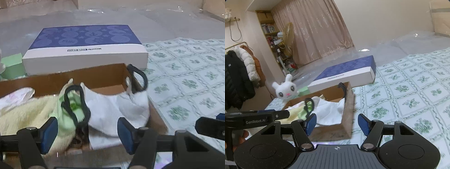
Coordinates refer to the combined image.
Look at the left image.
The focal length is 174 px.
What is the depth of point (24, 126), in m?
0.277
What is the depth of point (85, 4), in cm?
119.2
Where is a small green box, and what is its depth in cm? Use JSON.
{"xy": [13, 66], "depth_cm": 47.7}
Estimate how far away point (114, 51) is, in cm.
46.7
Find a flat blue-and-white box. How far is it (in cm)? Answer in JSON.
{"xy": [87, 47], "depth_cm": 50.1}
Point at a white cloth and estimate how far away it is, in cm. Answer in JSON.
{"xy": [115, 107], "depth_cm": 33.7}
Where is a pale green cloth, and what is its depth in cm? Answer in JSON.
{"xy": [67, 114], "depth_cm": 28.4}
